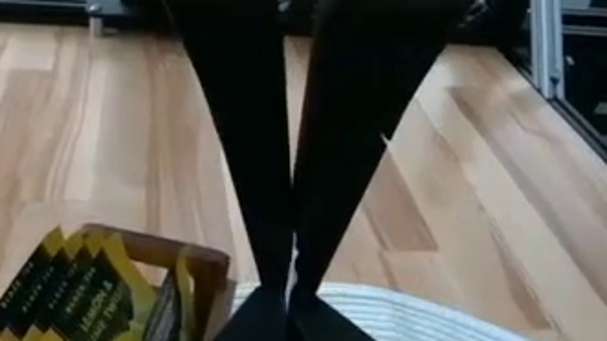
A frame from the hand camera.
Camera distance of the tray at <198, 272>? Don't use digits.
two hundred forty-nine millimetres

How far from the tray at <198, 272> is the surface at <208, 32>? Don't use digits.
one hundred seventy-seven millimetres

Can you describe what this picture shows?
A pair of dark gripper fingers points down over a light wood-plank surface, with a brown wooden holder of yellow and black tea packets at the lower left and a pale striped item at the bottom.

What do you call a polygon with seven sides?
A heptagon.

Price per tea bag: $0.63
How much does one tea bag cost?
One tea bag costs $0.63.

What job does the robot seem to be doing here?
It seems to be handling tea packets beside a wooden holder, though the exact step isn't clear.

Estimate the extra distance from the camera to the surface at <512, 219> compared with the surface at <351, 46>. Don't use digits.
three hundred forty-four millimetres

